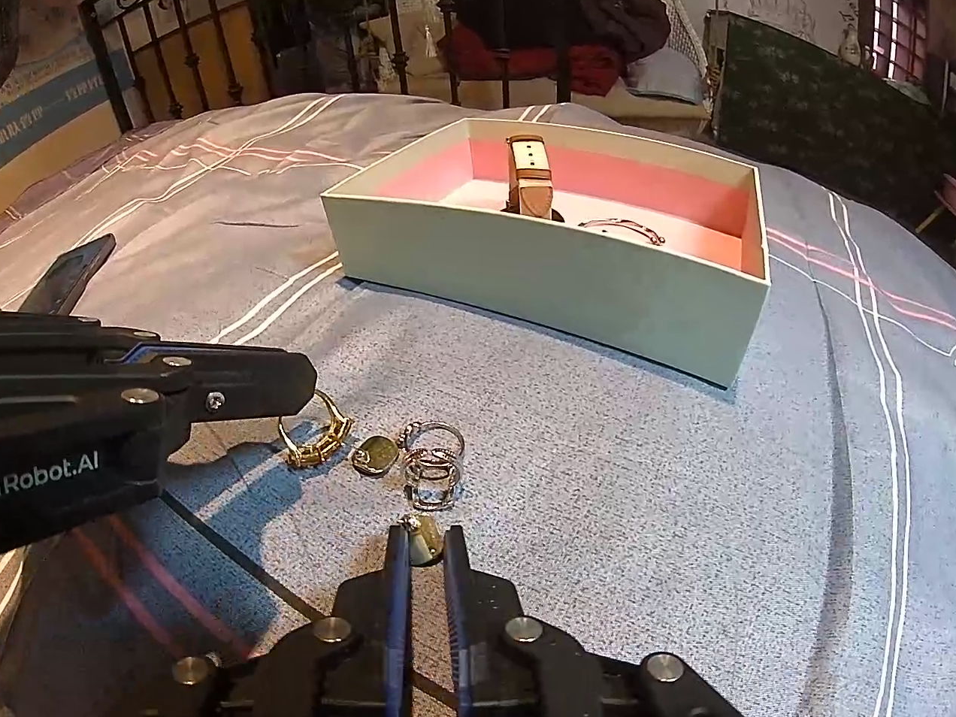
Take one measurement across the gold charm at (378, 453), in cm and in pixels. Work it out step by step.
True span ≈ 1.6 cm
Edges: (357, 471), (395, 440)
Span in the image = sqrt((395 - 357)^2 + (471 - 440)^2) = 49 px
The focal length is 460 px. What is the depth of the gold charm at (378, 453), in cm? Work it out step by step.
Distance from the camera = focal length * true span / span in the image = 460 * 1.6 / 49 = 15.0 cm
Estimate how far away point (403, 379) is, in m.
0.173
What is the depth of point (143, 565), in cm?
12.4
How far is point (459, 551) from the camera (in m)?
0.107
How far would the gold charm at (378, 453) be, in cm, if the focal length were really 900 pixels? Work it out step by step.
Distance from the camera = focal length * true span / span in the image = 900 * 1.6 / 49 = 29.4 cm
